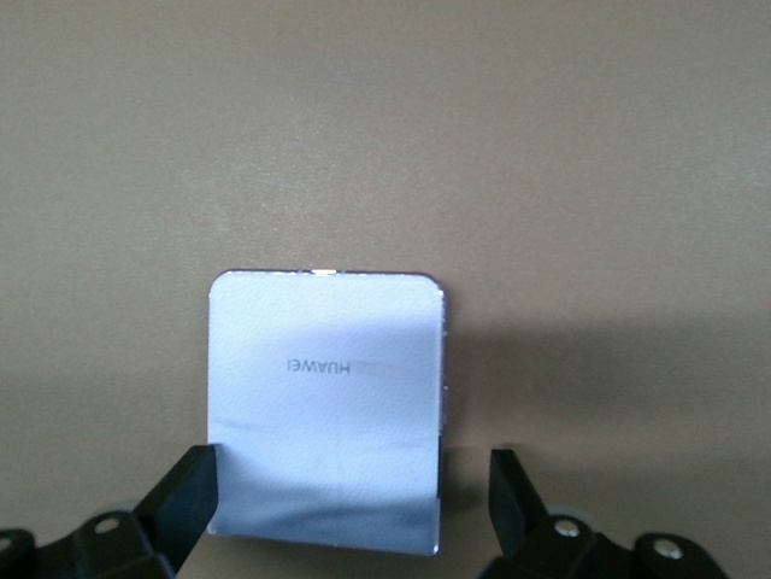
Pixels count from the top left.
Give the sideways, vertical and forward/back distances from the fingertips to the phone. Use centimeters.
Answer: Move 0.8 centimetres left, 3.0 centimetres up and 2.0 centimetres back.
